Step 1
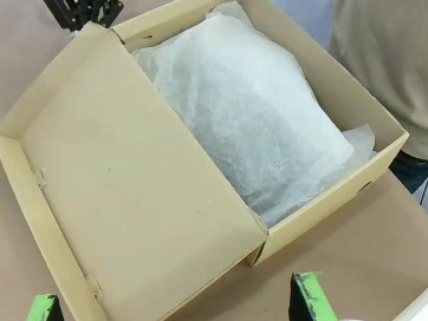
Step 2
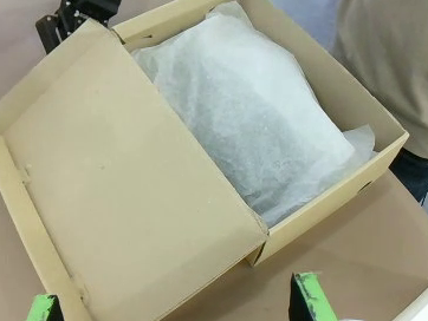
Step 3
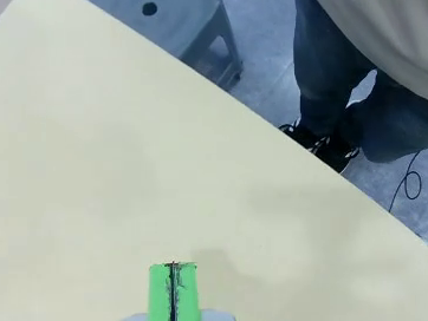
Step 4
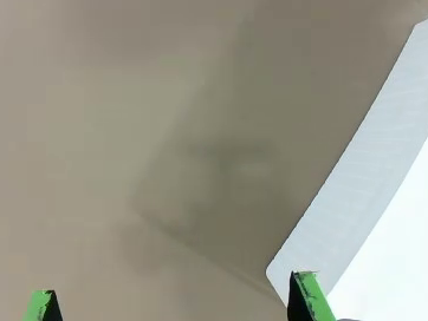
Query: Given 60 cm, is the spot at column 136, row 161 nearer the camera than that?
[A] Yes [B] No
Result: [A]
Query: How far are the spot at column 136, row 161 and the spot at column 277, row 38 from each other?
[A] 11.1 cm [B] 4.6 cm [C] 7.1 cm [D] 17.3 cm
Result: [D]
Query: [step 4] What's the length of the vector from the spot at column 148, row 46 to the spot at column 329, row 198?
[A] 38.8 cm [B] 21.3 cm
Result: [B]
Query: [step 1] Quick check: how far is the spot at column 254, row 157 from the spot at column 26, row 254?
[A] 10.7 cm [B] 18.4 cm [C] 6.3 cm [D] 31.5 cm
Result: [D]
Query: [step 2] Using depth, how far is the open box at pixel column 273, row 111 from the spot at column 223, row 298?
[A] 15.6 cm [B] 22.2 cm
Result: [B]
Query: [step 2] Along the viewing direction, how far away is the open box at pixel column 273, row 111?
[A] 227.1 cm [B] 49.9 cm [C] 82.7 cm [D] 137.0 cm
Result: [B]
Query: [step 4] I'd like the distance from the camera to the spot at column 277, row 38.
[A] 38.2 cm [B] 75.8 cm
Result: [A]
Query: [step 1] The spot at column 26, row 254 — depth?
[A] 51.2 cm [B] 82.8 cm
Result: [A]
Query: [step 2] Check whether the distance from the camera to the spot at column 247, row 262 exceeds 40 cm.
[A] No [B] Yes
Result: [B]
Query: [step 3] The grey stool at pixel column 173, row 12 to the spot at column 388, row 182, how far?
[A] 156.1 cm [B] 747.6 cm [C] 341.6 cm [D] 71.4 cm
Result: [D]
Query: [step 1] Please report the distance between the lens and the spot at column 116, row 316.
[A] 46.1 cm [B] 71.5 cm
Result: [A]
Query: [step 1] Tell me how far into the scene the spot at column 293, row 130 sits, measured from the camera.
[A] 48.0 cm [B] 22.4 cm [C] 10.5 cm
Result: [A]
